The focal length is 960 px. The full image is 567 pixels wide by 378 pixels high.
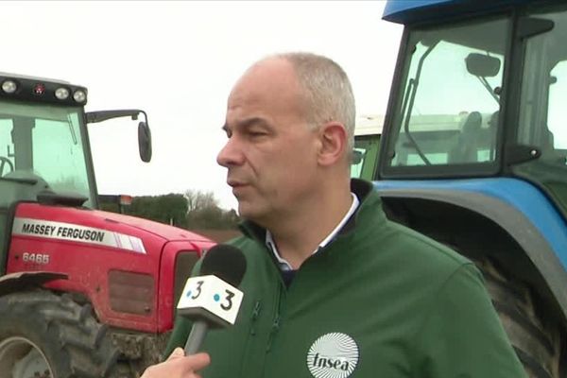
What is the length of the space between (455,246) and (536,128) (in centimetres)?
61

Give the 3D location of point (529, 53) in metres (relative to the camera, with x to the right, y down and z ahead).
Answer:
(0.98, -0.54, 3.83)

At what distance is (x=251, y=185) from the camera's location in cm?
195

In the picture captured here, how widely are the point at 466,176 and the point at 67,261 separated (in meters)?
3.15

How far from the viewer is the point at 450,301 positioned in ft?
5.97

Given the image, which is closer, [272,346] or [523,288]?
[272,346]

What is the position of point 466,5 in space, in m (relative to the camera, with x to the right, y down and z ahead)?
(0.75, -0.76, 3.96)

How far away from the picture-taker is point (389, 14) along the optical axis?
13.8ft

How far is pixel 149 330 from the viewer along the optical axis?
235 inches

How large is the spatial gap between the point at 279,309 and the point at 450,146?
224 centimetres

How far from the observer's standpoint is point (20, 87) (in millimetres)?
6422

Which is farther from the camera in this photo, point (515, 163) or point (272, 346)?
point (515, 163)

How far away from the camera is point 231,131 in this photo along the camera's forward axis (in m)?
1.96

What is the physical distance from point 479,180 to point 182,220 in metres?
9.88

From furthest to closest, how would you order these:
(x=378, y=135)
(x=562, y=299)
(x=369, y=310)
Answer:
(x=378, y=135) > (x=562, y=299) > (x=369, y=310)

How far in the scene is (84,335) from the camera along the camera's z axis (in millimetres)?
5582

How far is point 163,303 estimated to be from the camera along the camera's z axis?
6.01 m

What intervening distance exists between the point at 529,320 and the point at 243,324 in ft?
6.33

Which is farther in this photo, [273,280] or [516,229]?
[516,229]

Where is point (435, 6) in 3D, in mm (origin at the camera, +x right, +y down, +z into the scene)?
(637, -768, 4043)

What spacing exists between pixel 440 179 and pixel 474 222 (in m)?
0.25

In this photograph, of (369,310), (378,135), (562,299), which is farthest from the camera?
(378,135)

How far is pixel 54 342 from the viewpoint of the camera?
5.57 m
